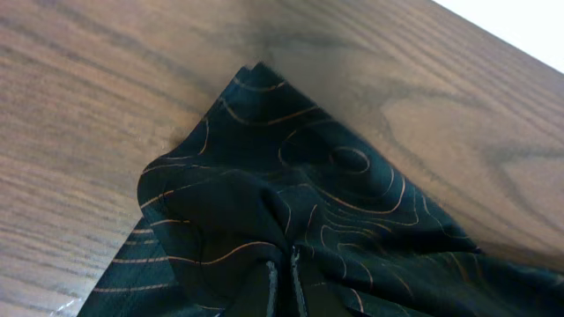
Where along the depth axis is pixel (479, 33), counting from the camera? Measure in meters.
I'd say 0.230 m.

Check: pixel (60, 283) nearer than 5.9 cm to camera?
no

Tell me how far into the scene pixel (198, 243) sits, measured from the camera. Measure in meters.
0.145 m or so.

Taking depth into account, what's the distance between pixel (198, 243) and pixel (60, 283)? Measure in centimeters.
The distance is about 7.3 cm.

